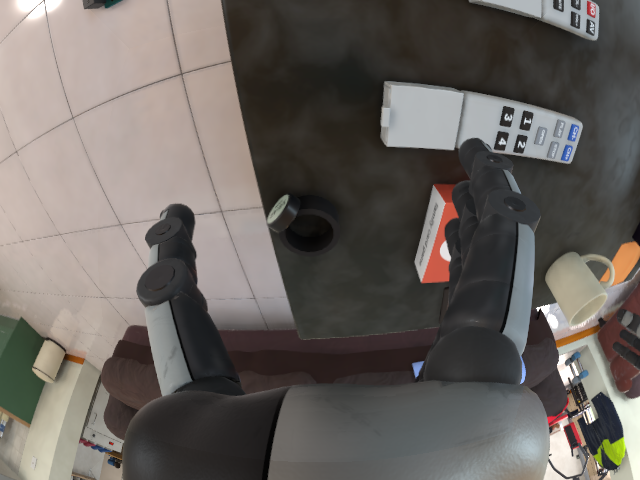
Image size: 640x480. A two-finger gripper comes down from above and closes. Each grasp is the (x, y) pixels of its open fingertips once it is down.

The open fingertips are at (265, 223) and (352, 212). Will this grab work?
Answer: Yes

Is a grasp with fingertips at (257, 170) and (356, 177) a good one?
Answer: No

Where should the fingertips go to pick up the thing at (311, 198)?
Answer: [[260, 219], [349, 224]]

